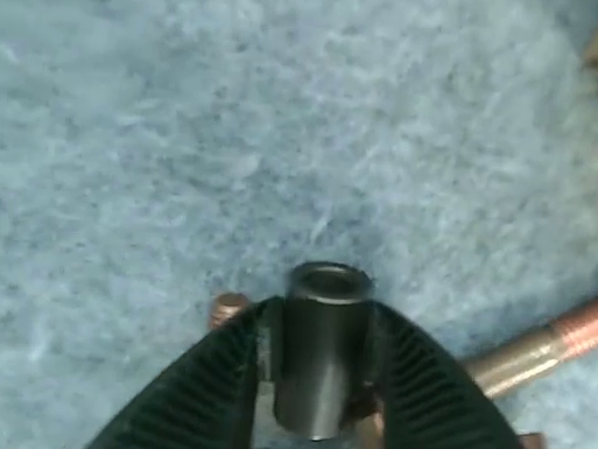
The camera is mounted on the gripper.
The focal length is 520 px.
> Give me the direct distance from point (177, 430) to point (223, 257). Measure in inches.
approximately 1.4 in
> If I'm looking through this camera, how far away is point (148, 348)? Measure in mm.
approximately 120 mm
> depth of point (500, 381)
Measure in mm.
approximately 112 mm
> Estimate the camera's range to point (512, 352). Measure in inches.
approximately 4.4 in
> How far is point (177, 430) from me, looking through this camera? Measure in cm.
approximately 8.6 cm
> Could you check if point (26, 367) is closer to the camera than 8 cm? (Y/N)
N
